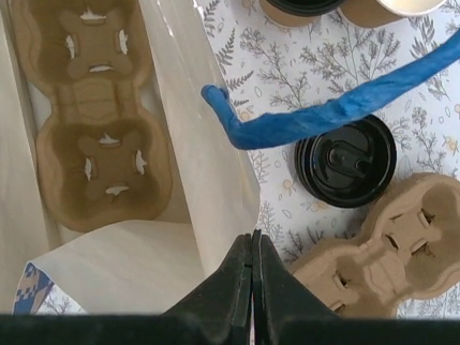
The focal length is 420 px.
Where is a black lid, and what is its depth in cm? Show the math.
Pixel: (346, 164)
Endpoints: (304, 183), (394, 150)
Size in pixels = √((394 − 304)² + (183 − 150)²) = 96 px
Physical size ≈ 9.0 cm
Depth = focal length × physical size ÷ size in pixels = 420 × 9.0 ÷ 96 = 39.4 cm
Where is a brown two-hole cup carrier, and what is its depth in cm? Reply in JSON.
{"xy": [77, 18], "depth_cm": 34.0}
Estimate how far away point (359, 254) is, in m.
0.382
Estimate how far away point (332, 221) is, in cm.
43.5
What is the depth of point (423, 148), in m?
0.444
